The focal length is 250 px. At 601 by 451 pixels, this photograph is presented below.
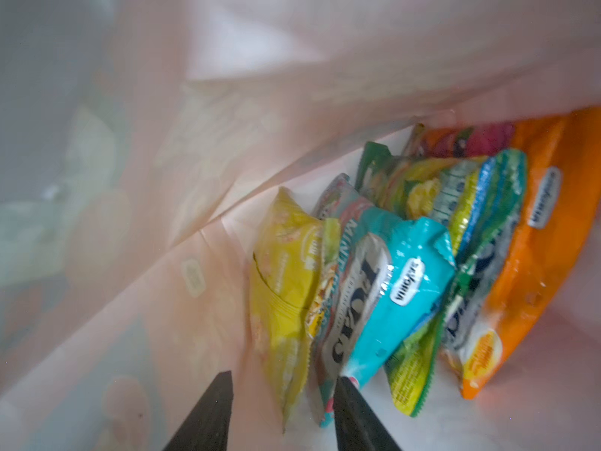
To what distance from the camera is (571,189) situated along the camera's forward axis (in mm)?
114

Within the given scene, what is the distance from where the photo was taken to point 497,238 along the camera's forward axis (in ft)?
0.408

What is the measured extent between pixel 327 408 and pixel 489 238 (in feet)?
0.441

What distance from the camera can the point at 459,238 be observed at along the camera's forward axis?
0.125 m

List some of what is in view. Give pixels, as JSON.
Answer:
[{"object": "yellow packet", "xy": [284, 273]}]

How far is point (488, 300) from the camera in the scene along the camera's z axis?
0.132m

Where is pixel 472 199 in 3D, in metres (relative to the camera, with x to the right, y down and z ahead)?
(0.078, -0.010, 0.122)

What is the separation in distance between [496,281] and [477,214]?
0.034 metres

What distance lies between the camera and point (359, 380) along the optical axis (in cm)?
15.0

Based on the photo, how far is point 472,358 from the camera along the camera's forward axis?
0.143m

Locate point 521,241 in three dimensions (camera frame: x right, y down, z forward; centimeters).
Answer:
(10.0, 0.7, 12.2)

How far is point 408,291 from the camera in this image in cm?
13.0

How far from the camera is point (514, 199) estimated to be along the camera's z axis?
0.386 feet
